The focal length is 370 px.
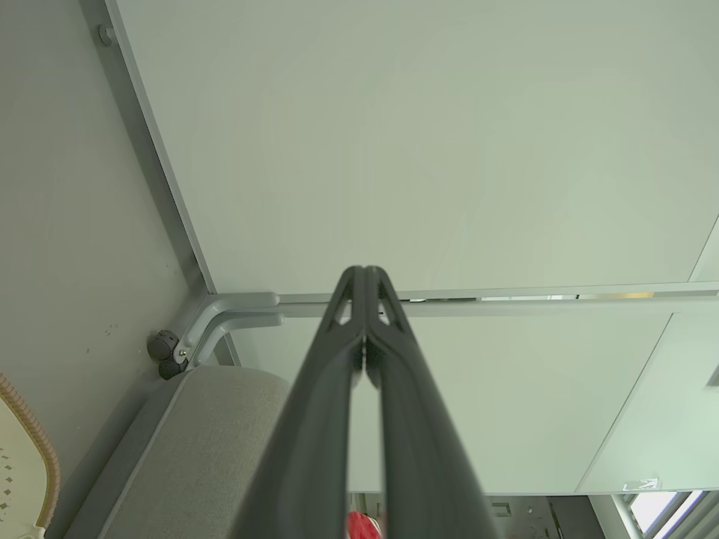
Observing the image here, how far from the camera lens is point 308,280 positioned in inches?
35.22

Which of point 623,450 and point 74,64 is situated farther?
point 623,450

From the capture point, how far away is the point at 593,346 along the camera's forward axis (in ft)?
3.203

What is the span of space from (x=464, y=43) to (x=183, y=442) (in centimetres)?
80.4

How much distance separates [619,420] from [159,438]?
1.296 metres

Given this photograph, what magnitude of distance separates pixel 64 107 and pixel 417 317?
2.720ft

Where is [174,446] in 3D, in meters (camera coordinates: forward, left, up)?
(0.594, 0.300, -0.289)

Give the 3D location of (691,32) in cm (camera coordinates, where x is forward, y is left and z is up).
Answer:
(55.5, -53.7, 38.2)

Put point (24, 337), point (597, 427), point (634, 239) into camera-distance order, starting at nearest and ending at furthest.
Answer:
1. point (24, 337)
2. point (634, 239)
3. point (597, 427)

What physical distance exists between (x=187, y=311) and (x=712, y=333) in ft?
4.450

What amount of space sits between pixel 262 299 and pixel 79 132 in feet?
1.651

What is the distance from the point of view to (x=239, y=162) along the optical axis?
72.3 centimetres

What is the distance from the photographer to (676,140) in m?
0.657

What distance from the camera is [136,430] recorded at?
2.081ft

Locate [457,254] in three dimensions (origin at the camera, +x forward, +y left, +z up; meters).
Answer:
(0.831, -0.224, 0.035)

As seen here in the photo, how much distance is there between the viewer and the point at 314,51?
602 millimetres

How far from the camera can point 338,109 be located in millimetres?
657

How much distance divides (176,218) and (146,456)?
54.3 centimetres

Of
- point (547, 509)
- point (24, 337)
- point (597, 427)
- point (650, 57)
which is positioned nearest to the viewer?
point (24, 337)

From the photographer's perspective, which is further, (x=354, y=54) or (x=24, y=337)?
(x=354, y=54)

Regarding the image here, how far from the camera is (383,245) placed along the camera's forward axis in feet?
2.708

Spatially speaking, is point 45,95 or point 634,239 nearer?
point 45,95

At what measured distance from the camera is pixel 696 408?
1110mm
